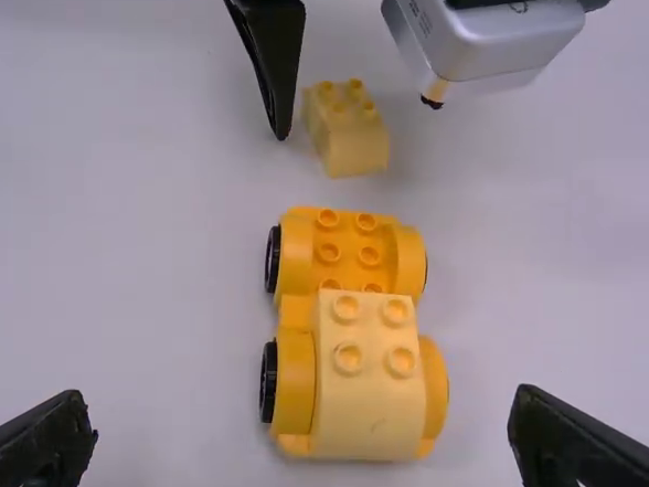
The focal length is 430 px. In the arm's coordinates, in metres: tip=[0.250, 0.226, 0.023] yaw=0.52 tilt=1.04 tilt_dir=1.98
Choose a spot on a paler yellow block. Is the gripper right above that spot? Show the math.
Paler yellow block: at (368, 408)
Spot straight below the gripper: (274, 449)
Gap right in the picture ≈ 0.025 m
Gap up in the picture ≈ 0.009 m
Picture right, in the arm's axes = (cos(yaw), sin(yaw)) = (cos(0.52), sin(0.52)) = (0.868, 0.497)
Picture up, in the arm's axes = (-sin(yaw), cos(yaw)) = (-0.497, 0.868)
Move = gap right · picture right + gap up · picture up = 0.025 · (0.868, 0.497) + 0.009 · (-0.497, 0.868) = (0.017, 0.020) m
Target = tip + move = (0.250, 0.226) + (0.017, 0.020) = (0.267, 0.246) m
Length of the move = √(0.017² + 0.020²) = 0.026 m
Lined up (within 0.02 m)? 0.026 ≥ 0.02, so no
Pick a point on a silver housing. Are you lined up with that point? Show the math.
Silver housing: at (483, 40)
Spot straight below the gripper: (274, 449)
Gap right in the picture ≈ 0.042 m
Gap up in the picture ≈ 0.084 m
Picture right, in the arm's axes = (cos(yaw), sin(yaw)) = (cos(0.52), sin(0.52)) = (0.868, 0.497)
Picture up, in the arm's axes = (-sin(yaw), cos(yaw)) = (-0.497, 0.868)
Move = gap right · picture right + gap up · picture up = 0.042 · (0.868, 0.497) + 0.084 · (-0.497, 0.868) = (-0.005, 0.094) m
Target = tip + move = (0.250, 0.226) + (-0.005, 0.094) = (0.245, 0.320) m
Length of the move = √((-0.005)² + 0.094²) = 0.094 m
Lined up (within 0.02 m)? 0.094 ≥ 0.02, so no
